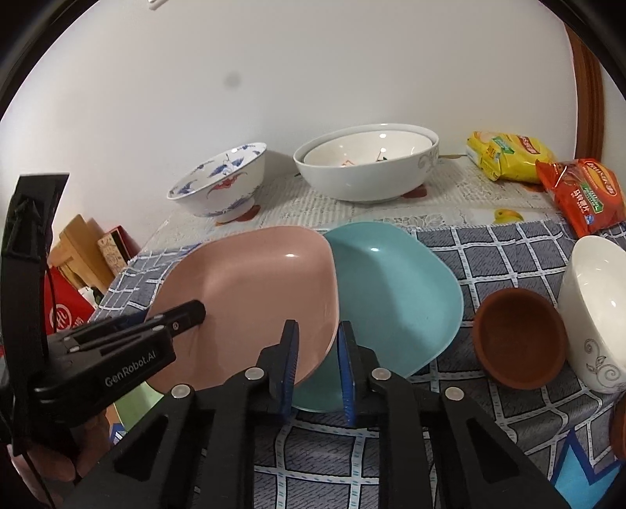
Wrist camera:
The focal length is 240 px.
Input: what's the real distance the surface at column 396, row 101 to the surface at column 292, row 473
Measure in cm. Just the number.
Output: 47.2
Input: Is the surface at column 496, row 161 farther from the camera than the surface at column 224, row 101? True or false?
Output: False.
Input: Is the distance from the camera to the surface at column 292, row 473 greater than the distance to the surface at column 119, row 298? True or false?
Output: False.
